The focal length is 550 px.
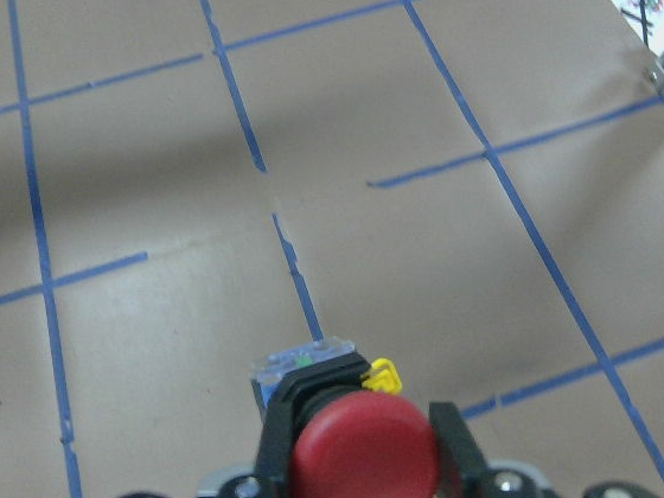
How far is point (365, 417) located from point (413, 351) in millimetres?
382

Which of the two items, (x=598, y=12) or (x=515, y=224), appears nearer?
(x=515, y=224)

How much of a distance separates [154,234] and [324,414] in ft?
1.515

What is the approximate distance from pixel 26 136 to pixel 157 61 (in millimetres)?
173

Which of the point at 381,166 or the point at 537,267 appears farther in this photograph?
the point at 381,166

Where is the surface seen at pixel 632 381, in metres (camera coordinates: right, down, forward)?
(0.268, 0.118, 0.498)

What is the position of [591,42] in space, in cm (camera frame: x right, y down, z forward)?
(30.5, -24.4, 65.0)

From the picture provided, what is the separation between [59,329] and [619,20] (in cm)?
71.4

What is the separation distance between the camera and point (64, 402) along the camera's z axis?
0.497m

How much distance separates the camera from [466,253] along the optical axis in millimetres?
549

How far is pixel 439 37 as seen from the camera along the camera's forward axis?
2.158ft

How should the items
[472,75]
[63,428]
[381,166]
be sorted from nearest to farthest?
[63,428]
[381,166]
[472,75]

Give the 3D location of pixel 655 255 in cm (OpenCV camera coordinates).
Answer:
(31.5, 0.6, 54.4)

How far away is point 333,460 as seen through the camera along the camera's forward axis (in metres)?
0.137

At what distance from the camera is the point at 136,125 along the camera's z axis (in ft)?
2.022

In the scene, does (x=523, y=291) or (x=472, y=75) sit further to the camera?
(x=472, y=75)

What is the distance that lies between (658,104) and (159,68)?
57.1cm

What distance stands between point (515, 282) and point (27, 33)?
0.647m

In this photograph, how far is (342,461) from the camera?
0.137 metres

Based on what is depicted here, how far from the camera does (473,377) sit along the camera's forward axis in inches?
19.73

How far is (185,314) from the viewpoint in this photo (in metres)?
0.528

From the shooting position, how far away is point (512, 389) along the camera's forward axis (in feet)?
1.629

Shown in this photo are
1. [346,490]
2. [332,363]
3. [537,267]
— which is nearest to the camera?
[346,490]
